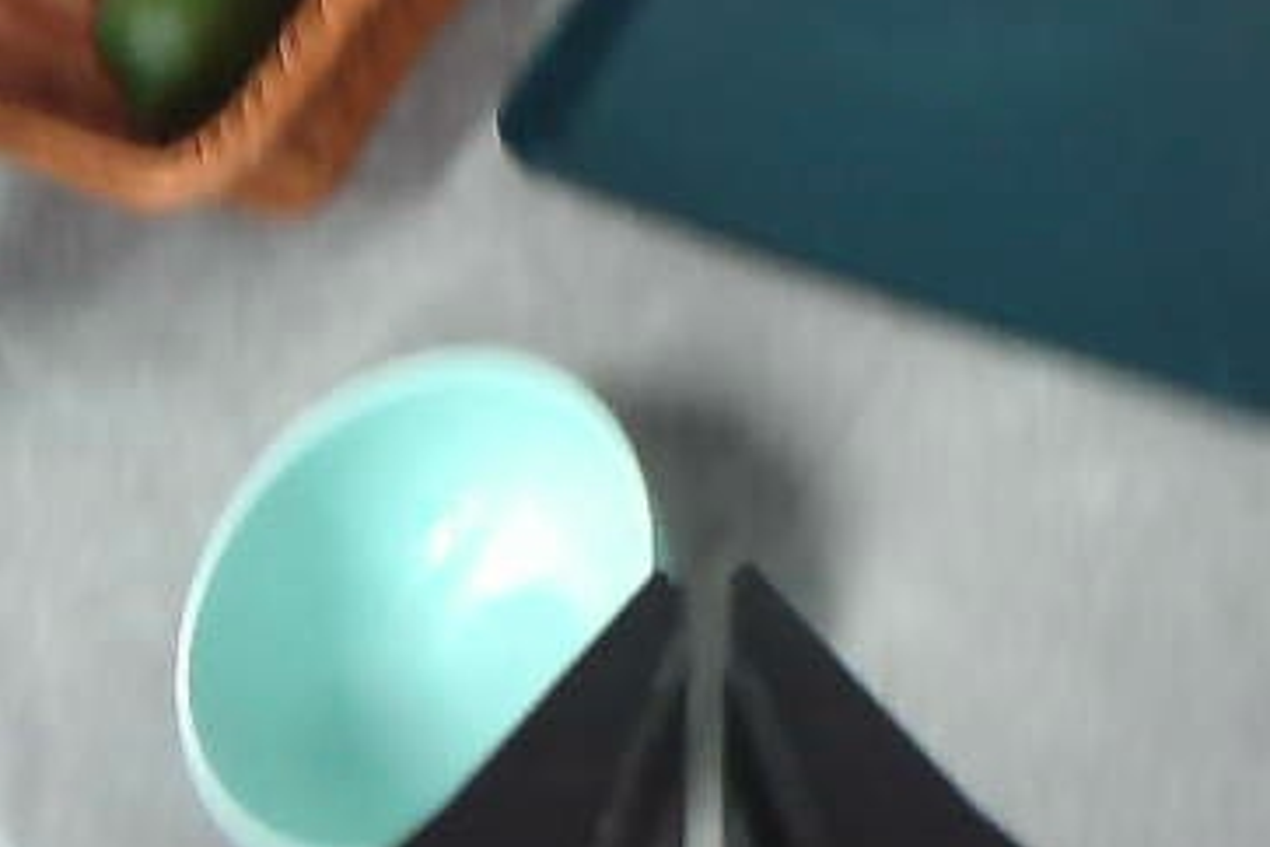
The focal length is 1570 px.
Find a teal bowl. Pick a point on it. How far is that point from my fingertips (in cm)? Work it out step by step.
Where the fingertips would meet: at (708, 623), depth ≈ 12.3 cm
Teal bowl: at (439, 530), depth ≈ 40.7 cm
Forward = object depth - fingertip depth = 40.7 - 12.3 = 28.4 cm
Right of the fingertips ≈ -6.7 cm
Down from the fingertips ≈ 4.4 cm
Total distance = √(forward² + right² + down²) = √(28.4² + (-6.7)² + 4.4²) = 29.5 cm
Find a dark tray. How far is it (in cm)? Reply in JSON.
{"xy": [1138, 106], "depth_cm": 40.8}
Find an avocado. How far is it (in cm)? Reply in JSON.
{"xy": [197, 1], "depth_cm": 49.4}
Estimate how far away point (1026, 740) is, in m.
0.342
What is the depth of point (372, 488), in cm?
39.7
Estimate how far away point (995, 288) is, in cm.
39.7
